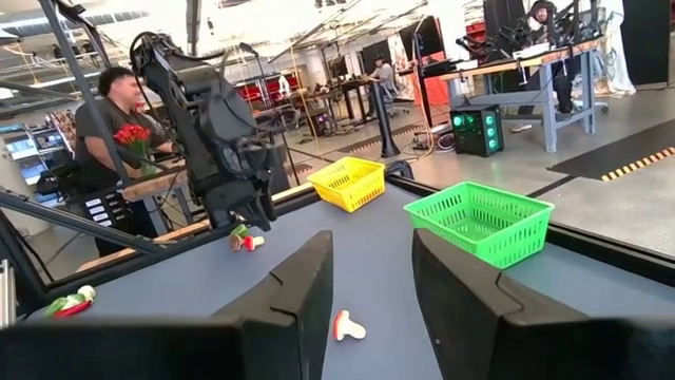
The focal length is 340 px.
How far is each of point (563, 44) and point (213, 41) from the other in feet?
12.950

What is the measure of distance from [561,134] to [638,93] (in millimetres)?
1524

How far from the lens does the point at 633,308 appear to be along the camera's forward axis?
0.295m

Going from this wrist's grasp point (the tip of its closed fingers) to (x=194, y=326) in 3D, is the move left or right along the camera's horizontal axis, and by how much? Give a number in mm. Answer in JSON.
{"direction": "left", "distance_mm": 25}

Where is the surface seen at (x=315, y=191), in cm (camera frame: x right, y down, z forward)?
(-4.8, 0.7, 79.2)

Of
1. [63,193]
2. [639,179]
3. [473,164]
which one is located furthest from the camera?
[473,164]

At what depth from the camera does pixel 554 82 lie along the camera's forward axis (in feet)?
9.424

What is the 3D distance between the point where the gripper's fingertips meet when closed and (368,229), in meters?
0.471

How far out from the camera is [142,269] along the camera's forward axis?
67.3 centimetres

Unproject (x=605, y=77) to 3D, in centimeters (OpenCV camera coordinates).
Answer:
(285.5, -117.5, 361.2)

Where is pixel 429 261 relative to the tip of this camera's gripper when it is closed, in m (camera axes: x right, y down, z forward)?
(0.013, 0.000, -0.021)

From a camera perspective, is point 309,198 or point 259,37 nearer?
point 309,198

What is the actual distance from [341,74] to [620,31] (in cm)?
323.0

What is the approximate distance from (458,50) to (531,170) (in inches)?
57.73

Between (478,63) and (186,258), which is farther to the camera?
(478,63)

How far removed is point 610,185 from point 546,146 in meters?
0.905

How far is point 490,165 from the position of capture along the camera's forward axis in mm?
3010

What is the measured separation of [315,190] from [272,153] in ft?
0.909

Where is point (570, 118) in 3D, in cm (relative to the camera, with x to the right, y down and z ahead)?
(199.6, -59.6, 291.6)

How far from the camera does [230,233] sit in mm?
729

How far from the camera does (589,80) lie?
2871 mm

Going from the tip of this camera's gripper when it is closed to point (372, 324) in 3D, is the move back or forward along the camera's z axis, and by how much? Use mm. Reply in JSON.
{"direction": "forward", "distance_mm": 251}

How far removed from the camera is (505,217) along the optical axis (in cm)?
44.5

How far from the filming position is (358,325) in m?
0.349

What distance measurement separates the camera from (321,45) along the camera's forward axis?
476.5 centimetres

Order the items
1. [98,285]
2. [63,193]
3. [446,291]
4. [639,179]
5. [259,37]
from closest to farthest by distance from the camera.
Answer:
[446,291] < [98,285] < [63,193] < [639,179] < [259,37]

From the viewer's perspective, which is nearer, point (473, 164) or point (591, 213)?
point (591, 213)
